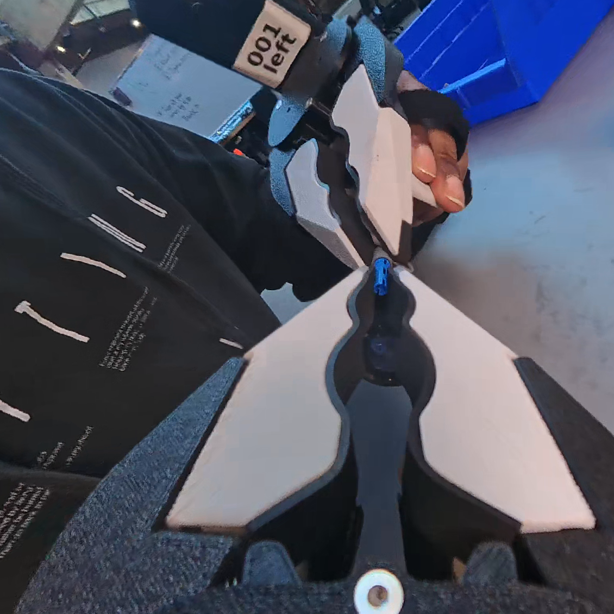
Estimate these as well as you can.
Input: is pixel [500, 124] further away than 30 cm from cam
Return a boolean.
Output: true
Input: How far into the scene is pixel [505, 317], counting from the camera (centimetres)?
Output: ~23 cm
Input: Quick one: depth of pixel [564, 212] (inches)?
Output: ~10 in
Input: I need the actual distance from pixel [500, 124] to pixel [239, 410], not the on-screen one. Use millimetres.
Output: ~423 mm
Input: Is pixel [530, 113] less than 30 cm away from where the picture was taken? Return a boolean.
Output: false
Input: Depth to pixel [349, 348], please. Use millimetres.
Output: ~100 mm
